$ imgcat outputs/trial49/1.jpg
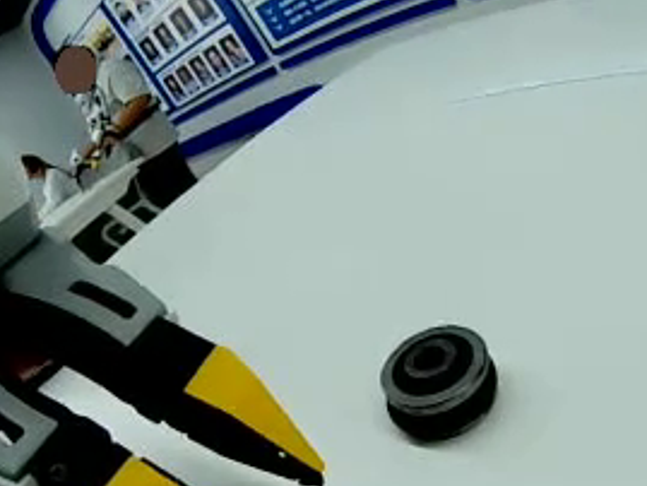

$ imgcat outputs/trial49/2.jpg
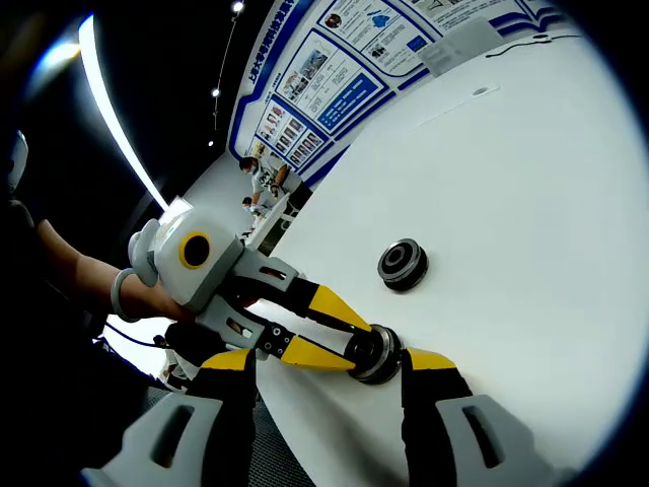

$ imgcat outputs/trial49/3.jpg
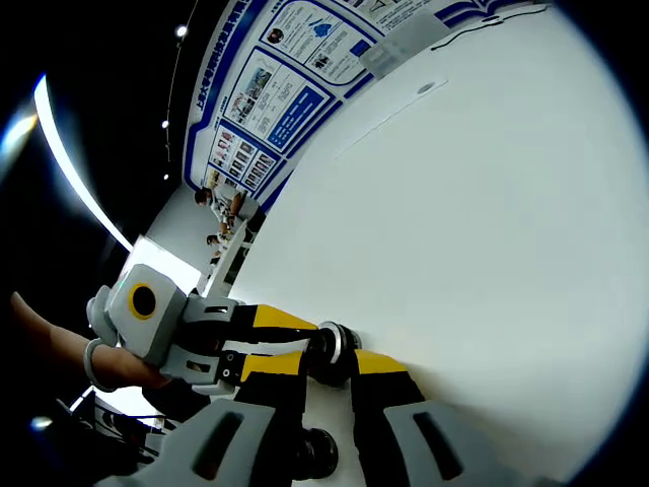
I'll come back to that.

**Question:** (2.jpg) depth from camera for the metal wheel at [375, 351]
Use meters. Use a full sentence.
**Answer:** The picture puts the metal wheel at [375, 351] at a depth of 0.13 meters.

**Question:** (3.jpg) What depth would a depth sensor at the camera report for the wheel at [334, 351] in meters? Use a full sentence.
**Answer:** The wheel at [334, 351] appears at a camera distance of 0.12 meters.

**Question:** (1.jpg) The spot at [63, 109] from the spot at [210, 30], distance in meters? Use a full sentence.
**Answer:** Measured point to point, the spot at [63, 109] and the spot at [210, 30] are 2.06 meters apart.

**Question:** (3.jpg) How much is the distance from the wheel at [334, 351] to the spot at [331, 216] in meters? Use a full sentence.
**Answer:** The distance separating the wheel at [334, 351] and the spot at [331, 216] is roughly 0.20 meters.

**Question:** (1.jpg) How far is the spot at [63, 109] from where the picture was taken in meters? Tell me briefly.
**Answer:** The scene depth at the spot at [63, 109] is 4.21 meters.

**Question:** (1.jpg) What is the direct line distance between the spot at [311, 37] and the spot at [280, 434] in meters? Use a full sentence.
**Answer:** The segment joining the spot at [311, 37] and the spot at [280, 434] has a length of 2.80 meters.

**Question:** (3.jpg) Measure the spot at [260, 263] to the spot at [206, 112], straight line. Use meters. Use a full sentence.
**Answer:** The distance separating the spot at [260, 263] and the spot at [206, 112] is roughly 3.05 meters.

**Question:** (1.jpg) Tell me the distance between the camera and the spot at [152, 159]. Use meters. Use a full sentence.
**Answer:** Looking through the camera, the spot at [152, 159] is about 2.35 meters away.

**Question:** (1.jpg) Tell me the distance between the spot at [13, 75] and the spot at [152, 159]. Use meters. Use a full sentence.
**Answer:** The actual distance between the spot at [13, 75] and the spot at [152, 159] is close to 2.86 meters.

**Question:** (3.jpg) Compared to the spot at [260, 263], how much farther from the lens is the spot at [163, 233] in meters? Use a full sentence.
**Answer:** The offset in depth of the spot at [163, 233] relative to the spot at [260, 263] is 3.12 meters.

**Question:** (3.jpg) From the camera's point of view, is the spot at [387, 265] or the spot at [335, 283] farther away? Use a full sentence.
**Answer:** From the camera's viewpoint, the farther of the spot at [335, 283] and the spot at [387, 265] is the spot at [335, 283].

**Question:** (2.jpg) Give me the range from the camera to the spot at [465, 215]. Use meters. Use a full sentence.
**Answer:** The spot at [465, 215] appears at a camera distance of 0.16 meters.

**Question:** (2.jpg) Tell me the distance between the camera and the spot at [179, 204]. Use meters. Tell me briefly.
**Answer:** The spot at [179, 204] is at a depth of 3.76 meters.

